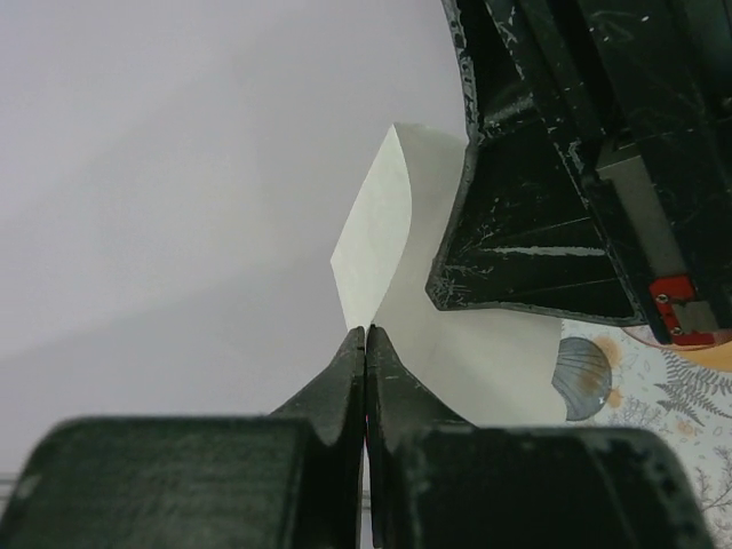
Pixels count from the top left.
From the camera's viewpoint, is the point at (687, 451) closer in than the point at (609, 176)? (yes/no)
no
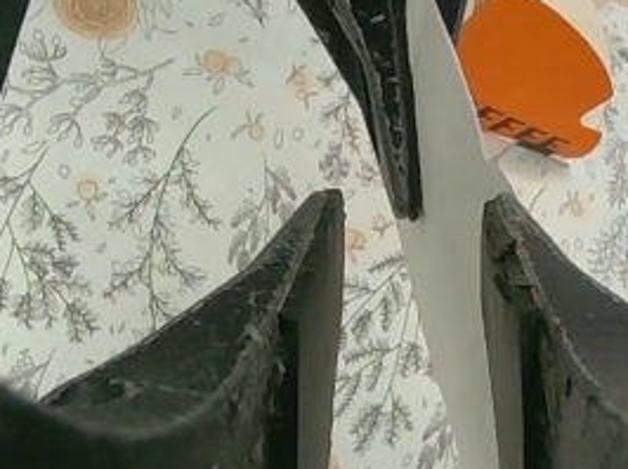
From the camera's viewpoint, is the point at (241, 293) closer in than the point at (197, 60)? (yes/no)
yes
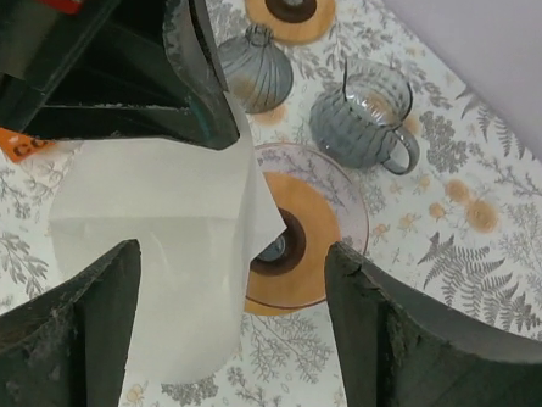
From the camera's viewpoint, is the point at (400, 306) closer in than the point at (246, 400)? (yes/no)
yes
